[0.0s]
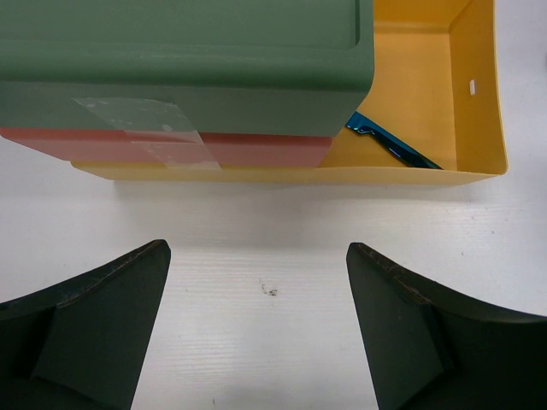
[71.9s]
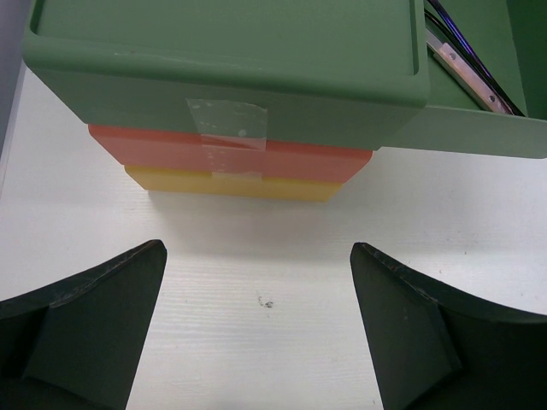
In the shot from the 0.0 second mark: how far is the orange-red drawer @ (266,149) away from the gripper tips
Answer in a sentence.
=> The gap is 8.1 centimeters.
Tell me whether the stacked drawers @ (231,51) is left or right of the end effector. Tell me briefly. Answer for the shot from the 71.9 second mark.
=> Left!
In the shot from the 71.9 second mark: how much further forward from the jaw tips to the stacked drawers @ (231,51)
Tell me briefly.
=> About 8.0 centimeters along the axis.
